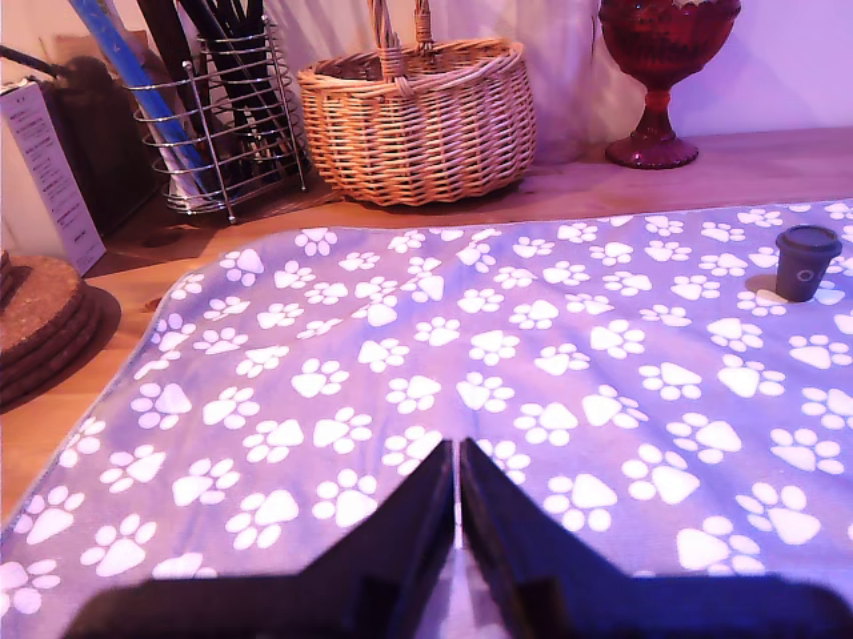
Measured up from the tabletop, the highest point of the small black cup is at 4 centimetres.
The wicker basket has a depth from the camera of 51 centimetres.
